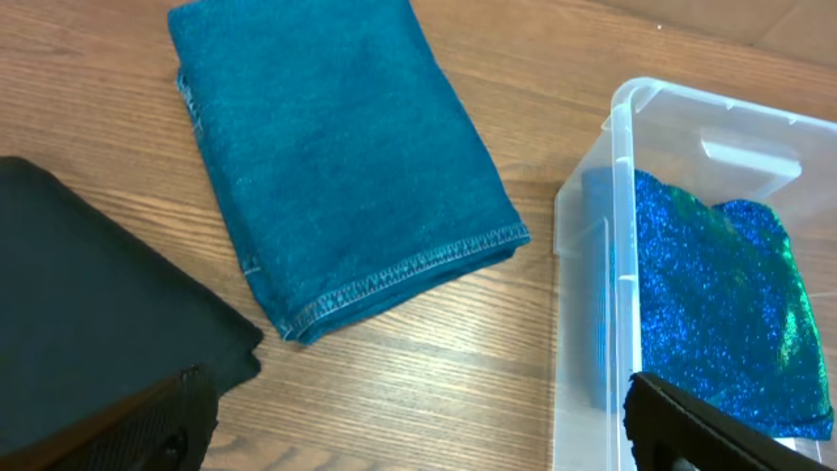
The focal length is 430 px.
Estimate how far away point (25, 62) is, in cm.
37.6
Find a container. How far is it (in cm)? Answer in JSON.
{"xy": [727, 148], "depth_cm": 33.7}
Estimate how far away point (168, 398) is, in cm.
7.7
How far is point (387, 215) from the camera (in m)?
0.306
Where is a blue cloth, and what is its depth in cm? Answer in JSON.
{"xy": [364, 203], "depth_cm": 30.8}
